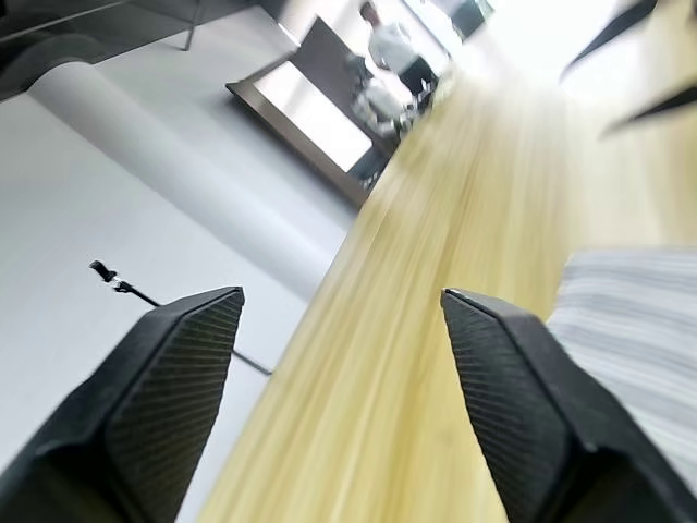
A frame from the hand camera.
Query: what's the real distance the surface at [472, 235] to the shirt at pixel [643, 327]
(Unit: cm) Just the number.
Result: 34.3
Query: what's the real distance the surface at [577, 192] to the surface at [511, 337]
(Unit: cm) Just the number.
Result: 49.6
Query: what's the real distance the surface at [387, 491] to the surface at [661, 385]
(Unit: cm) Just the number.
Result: 29.3
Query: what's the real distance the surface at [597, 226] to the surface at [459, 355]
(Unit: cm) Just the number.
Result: 40.6
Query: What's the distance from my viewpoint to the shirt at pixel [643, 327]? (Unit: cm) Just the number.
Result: 28.3
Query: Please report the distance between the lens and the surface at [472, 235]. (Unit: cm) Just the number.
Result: 60.1
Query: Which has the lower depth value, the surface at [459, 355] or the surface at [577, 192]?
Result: surface at [459, 355]
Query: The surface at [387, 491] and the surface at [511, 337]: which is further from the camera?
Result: surface at [387, 491]
